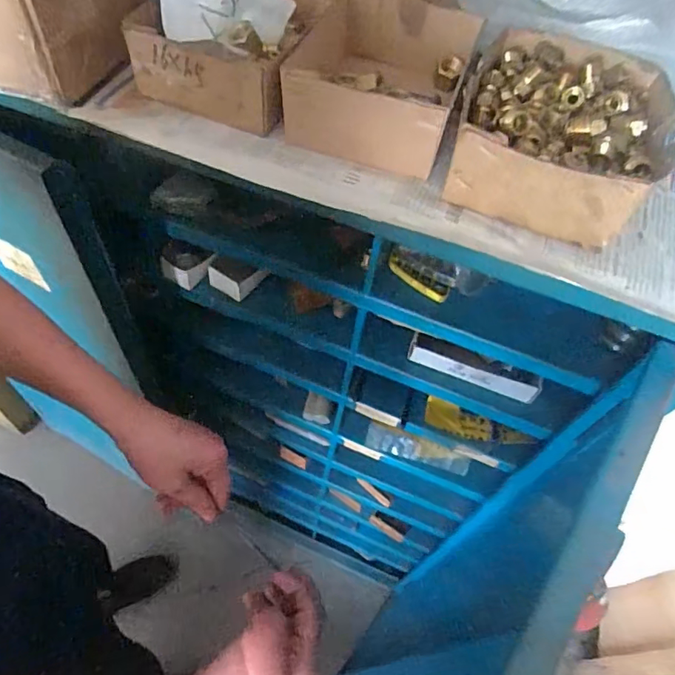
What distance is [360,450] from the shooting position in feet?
2.443

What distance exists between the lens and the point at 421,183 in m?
0.376

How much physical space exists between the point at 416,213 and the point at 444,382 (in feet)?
0.815

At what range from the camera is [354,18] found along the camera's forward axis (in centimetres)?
44.3

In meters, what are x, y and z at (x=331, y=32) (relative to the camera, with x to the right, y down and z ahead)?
(-0.005, -0.271, 0.459)

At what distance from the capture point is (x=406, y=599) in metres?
1.188

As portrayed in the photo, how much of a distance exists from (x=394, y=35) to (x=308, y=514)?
0.979 meters

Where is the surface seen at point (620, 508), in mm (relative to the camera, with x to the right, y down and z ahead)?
(600, 363, 1075)

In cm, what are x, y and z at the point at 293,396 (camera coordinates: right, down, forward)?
(-6.6, 8.8, 74.5)

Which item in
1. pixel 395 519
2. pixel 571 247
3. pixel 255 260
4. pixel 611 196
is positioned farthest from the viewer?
pixel 395 519

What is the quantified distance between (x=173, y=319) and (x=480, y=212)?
1.346 ft

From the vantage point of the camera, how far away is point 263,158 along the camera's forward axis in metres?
0.381

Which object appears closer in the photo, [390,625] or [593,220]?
[593,220]

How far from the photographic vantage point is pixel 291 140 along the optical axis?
389 mm

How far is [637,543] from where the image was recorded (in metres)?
1.100

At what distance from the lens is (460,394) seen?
1.814 feet

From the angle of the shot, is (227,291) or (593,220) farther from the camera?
(227,291)

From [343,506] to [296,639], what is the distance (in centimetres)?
64.5

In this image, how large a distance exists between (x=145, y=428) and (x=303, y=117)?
266mm

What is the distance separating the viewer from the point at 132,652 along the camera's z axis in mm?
697

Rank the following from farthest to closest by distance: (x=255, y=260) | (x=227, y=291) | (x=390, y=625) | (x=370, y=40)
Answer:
(x=390, y=625)
(x=227, y=291)
(x=255, y=260)
(x=370, y=40)

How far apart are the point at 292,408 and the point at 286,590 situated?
36.3 centimetres

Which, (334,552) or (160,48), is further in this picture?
(334,552)
